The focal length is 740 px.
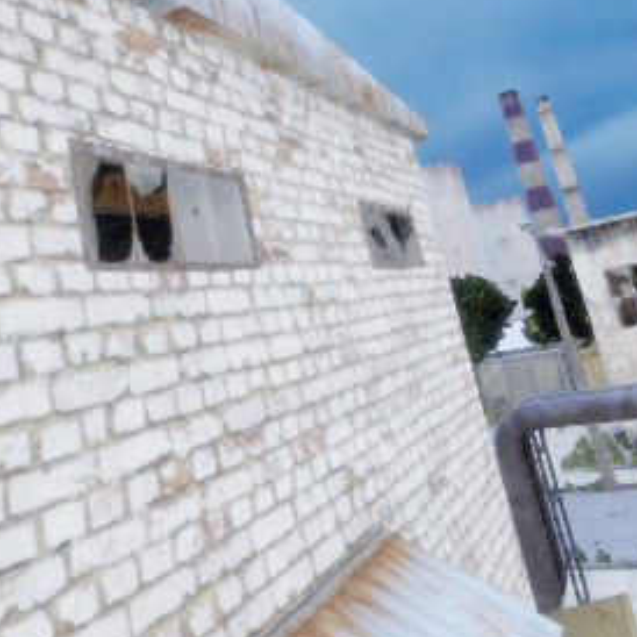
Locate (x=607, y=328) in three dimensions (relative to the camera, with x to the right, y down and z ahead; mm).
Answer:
(12048, 8, 35429)

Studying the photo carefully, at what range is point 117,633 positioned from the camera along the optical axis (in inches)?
199

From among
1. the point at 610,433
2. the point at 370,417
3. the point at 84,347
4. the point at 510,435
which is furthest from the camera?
the point at 610,433

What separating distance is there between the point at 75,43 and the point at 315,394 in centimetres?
459

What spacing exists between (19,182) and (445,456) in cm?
891

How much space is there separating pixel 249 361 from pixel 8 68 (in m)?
3.61

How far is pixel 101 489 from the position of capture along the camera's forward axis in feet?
16.7

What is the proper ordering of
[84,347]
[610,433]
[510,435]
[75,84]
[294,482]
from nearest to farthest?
[84,347]
[75,84]
[294,482]
[510,435]
[610,433]

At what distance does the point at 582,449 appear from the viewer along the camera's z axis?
3921 cm

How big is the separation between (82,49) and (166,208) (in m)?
9.28

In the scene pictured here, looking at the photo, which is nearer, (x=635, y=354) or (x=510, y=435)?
(x=510, y=435)

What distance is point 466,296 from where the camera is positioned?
2429 inches

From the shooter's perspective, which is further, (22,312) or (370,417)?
(370,417)

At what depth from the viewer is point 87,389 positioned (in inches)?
201

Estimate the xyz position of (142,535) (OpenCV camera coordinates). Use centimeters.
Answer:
(-125, 146, 543)

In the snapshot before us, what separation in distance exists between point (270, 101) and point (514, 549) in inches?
372

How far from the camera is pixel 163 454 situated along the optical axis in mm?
5803

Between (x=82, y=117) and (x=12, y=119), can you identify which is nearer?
(x=12, y=119)

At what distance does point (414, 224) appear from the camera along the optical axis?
13.9 meters

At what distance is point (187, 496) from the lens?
5.99 metres

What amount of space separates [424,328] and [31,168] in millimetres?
8841

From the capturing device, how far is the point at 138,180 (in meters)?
13.9

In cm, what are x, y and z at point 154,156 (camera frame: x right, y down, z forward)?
(-147, -145, 641)
